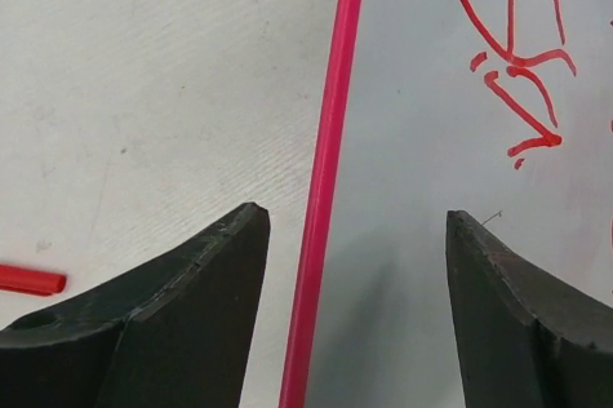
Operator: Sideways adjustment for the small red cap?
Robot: left: 205 millimetres
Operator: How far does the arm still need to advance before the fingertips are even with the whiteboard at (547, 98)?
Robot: roughly 69 millimetres
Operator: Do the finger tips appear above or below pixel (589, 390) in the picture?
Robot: above
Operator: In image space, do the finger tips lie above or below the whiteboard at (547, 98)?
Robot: below
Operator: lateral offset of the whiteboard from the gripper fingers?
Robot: right: 70 millimetres
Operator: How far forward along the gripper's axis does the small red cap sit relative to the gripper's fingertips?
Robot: roughly 63 millimetres
